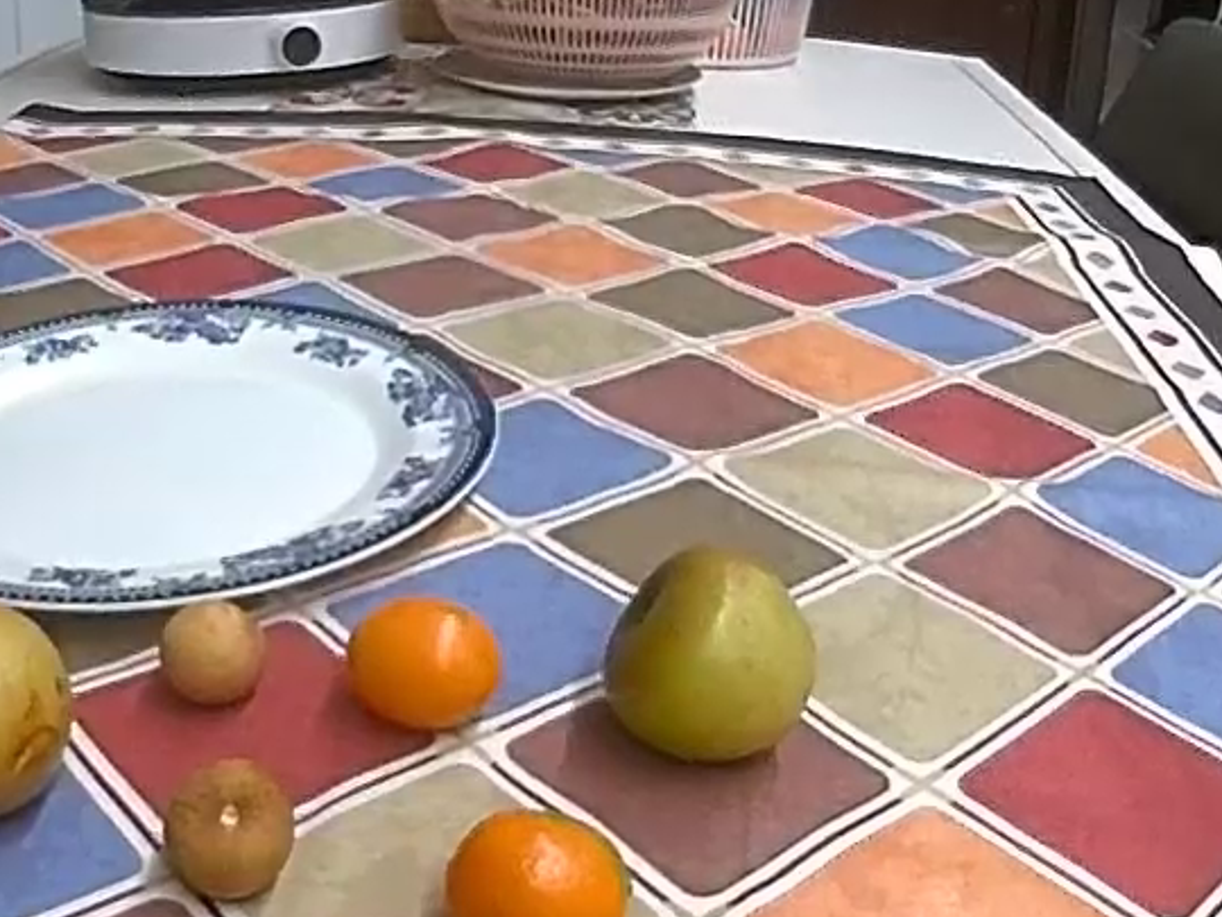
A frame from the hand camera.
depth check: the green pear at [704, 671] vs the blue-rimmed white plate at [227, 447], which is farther the blue-rimmed white plate
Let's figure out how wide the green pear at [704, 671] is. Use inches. 1.8 in
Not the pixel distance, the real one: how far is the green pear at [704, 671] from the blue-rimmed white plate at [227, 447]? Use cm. 21.1 cm
